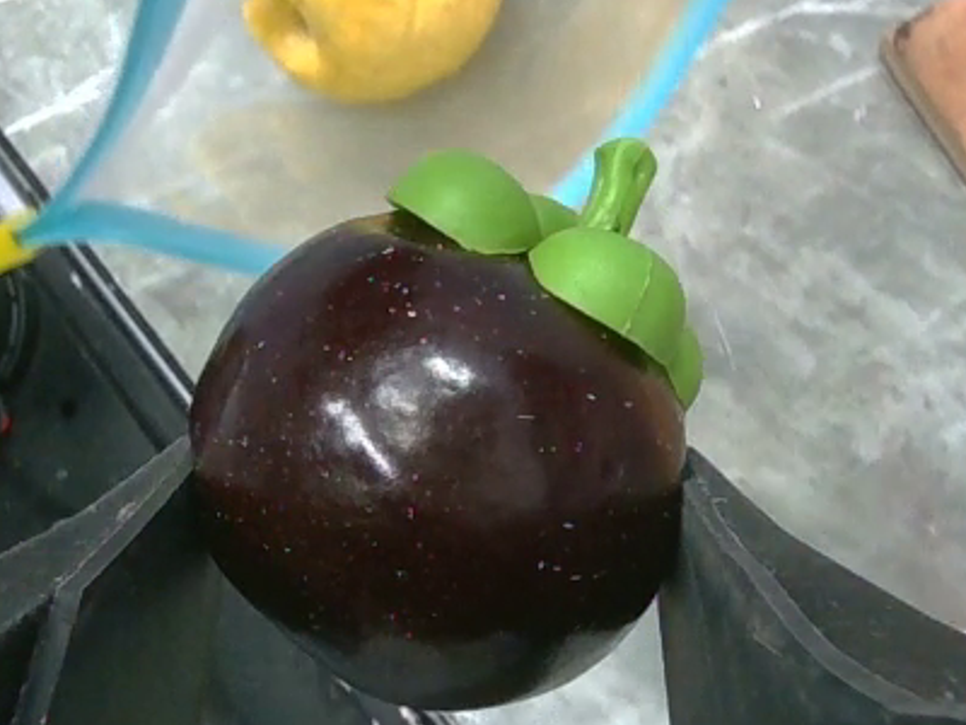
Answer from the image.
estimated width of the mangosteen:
2.3 inches.
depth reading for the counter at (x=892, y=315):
11.5 inches.
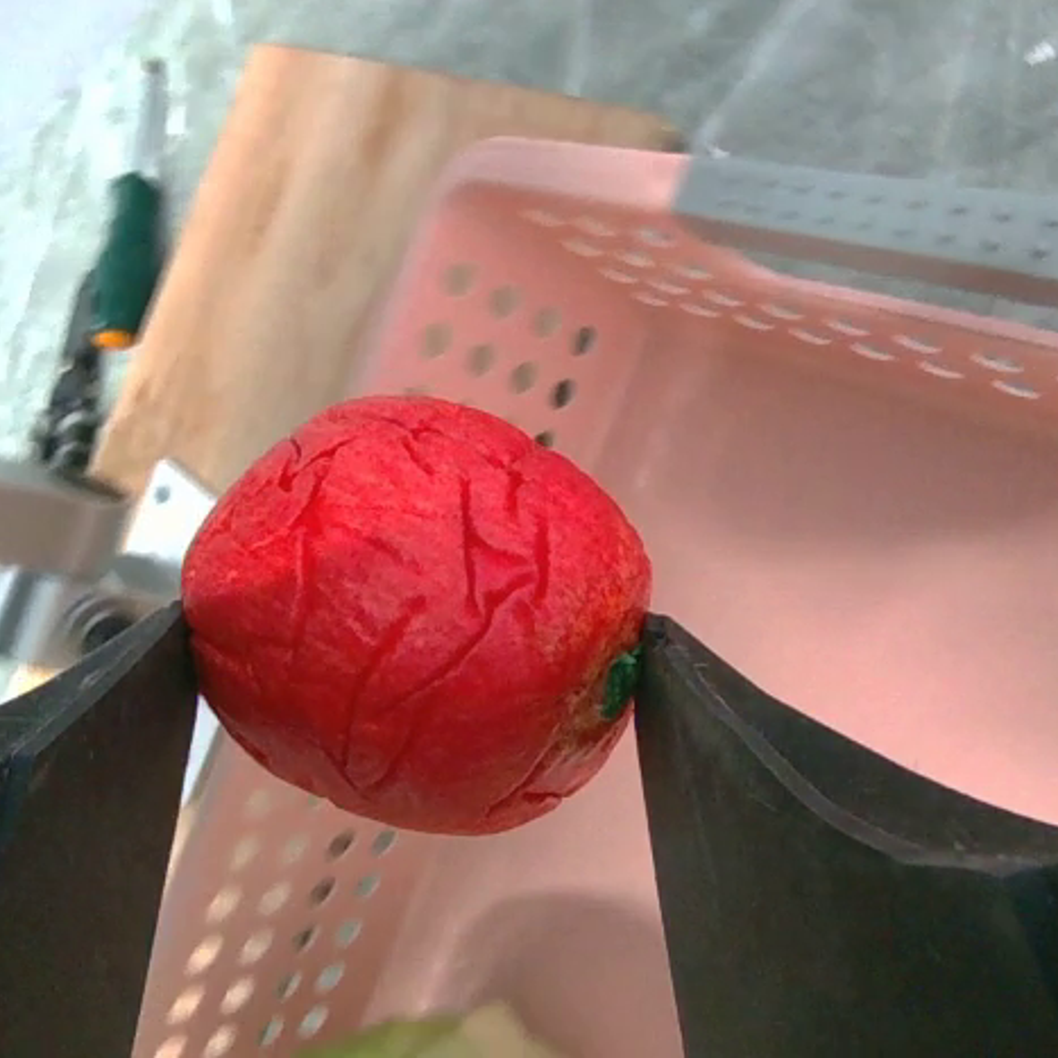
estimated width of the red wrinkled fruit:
2.5 inches.
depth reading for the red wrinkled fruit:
4.8 inches.
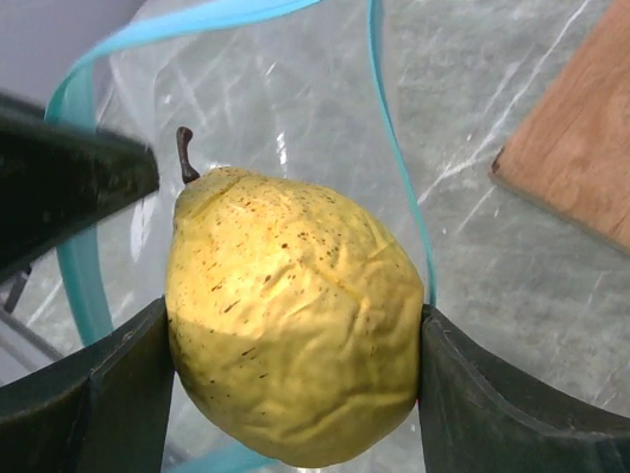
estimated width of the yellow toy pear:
2.5 inches.
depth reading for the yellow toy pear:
4.5 inches.
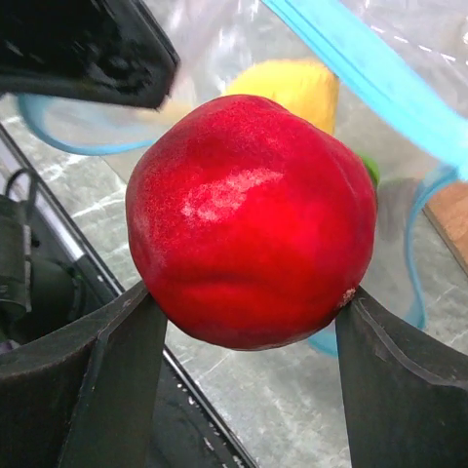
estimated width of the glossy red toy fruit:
2.6 inches.
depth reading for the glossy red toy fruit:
3.9 inches.
